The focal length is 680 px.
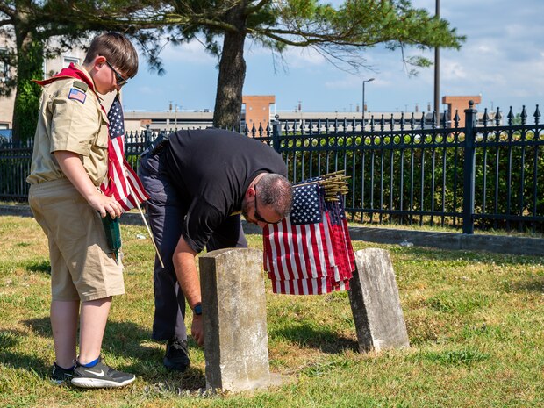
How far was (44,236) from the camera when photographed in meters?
10.7

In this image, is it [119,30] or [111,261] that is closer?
[111,261]

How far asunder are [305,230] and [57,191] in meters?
1.48

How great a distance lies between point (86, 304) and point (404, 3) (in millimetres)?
10060

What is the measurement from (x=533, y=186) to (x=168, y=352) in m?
6.11

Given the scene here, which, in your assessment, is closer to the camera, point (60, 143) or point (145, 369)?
point (60, 143)

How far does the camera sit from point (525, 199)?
9991mm

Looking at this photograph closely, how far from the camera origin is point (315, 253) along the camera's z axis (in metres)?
4.21

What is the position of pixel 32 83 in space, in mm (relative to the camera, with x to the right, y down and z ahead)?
(-6736, -3375, 19231)

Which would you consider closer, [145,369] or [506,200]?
[145,369]

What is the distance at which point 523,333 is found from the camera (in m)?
4.56

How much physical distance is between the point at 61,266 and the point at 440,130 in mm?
6609

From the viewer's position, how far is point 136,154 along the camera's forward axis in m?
13.7

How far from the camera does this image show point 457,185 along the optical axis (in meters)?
10.0

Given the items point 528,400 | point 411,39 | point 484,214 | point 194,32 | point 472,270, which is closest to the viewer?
point 528,400

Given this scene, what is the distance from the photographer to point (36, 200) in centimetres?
364

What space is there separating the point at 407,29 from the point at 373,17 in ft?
2.37

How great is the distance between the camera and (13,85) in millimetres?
19331

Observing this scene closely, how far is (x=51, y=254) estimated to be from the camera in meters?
3.81

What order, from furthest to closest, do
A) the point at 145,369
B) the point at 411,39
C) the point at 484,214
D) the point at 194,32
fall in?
the point at 194,32
the point at 411,39
the point at 484,214
the point at 145,369

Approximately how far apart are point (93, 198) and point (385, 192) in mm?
8246

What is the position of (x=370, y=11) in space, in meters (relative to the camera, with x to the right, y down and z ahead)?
(1.73, -3.37, 11.96)

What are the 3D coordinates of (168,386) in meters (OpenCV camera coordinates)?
(-0.58, 1.02, 3.82)
